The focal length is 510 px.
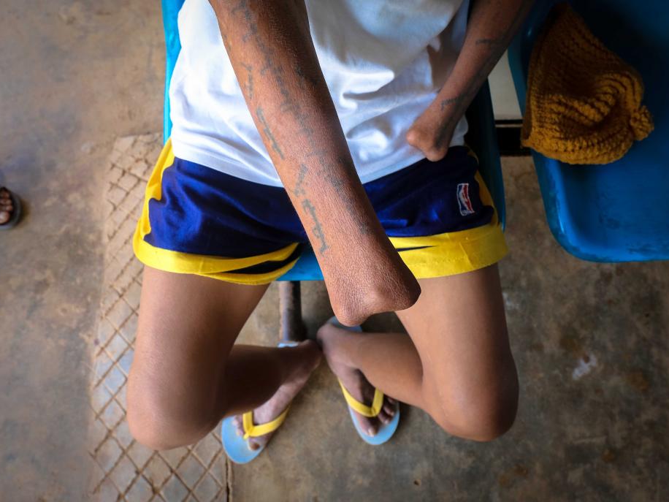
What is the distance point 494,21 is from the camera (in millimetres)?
691

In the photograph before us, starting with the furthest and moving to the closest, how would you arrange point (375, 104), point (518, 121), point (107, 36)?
point (107, 36) > point (518, 121) > point (375, 104)

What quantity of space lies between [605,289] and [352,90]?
3.35ft

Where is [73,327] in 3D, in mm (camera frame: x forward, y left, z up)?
(1372, 711, -209)

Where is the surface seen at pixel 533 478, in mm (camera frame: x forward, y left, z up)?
(1234, -482, -552)

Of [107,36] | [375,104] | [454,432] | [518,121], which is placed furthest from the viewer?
[107,36]

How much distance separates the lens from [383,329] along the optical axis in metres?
1.35

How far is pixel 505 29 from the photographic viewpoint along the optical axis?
2.29 ft

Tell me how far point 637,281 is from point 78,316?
151 centimetres

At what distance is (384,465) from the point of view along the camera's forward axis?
1251mm

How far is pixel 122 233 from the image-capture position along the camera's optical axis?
144cm

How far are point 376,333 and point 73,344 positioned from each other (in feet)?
2.71

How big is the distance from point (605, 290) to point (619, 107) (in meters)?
0.70

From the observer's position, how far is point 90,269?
4.66 ft

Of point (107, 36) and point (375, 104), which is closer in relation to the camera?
point (375, 104)

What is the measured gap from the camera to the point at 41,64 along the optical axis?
5.35 feet

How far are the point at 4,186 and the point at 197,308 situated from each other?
1079mm

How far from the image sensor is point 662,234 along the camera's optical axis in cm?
81

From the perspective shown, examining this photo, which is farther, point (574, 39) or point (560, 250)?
point (560, 250)

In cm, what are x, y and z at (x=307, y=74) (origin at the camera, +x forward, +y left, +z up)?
(46, 2, 16)

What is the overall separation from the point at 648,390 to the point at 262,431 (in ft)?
3.17

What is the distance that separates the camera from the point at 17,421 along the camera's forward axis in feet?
4.30

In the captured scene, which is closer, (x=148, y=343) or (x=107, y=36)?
(x=148, y=343)
